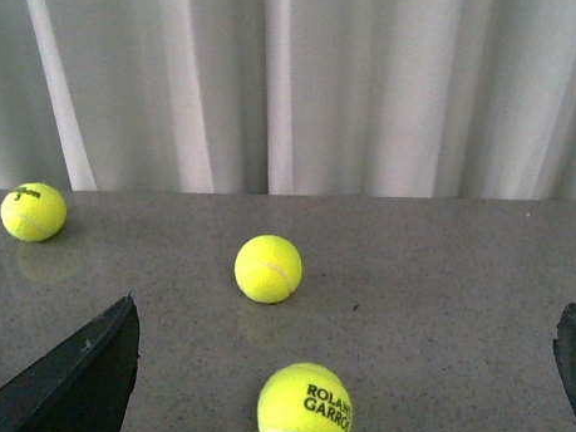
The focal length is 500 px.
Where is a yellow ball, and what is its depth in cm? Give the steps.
Location: (304, 402)
Opposite edges: (257, 414), (352, 414)
Apparent size = 352 - 257 = 95 px
Real size ≈ 6.5 cm
Distance = focal length * real size / apparent size = 500 * 6.5 / 95 = 34.2 cm
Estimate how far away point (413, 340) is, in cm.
46.7
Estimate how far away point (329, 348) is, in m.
0.457
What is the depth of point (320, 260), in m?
0.574
